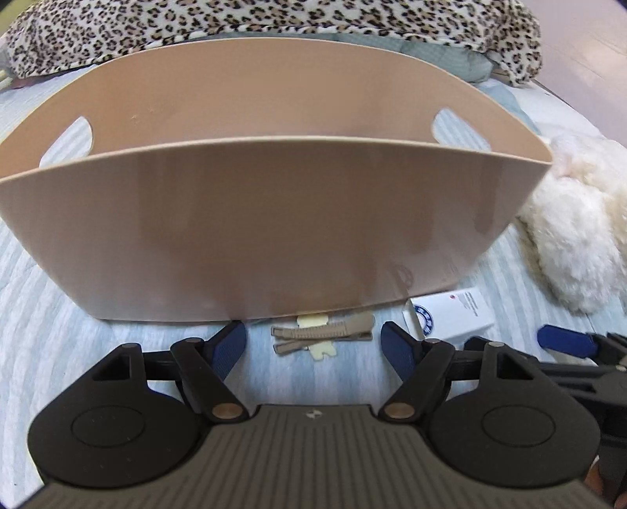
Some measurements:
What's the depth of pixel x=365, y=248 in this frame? 118 mm
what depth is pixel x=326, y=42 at 209 mm
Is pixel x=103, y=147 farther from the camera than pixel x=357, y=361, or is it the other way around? pixel x=103, y=147
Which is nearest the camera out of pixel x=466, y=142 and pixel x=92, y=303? pixel x=92, y=303
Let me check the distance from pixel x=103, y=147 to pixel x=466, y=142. 461 mm
